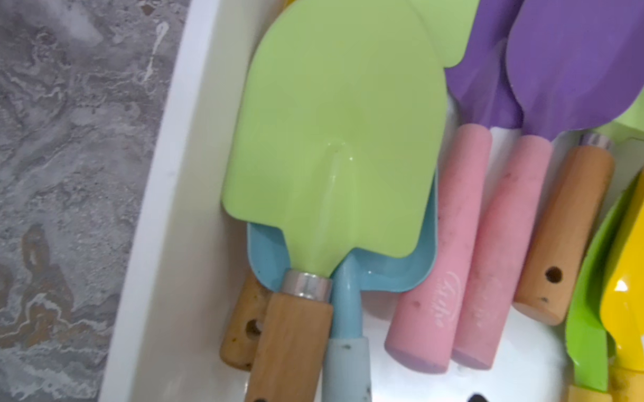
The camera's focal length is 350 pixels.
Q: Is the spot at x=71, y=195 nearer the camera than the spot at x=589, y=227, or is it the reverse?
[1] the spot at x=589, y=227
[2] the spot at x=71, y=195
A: [1]
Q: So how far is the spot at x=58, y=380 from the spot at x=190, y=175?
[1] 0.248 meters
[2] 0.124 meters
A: [2]
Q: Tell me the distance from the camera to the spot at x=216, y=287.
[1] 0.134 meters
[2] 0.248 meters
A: [1]
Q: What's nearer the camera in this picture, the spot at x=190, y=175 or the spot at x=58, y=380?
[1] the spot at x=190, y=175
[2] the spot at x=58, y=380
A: [1]
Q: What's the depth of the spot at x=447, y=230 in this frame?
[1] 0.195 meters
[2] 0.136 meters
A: [2]
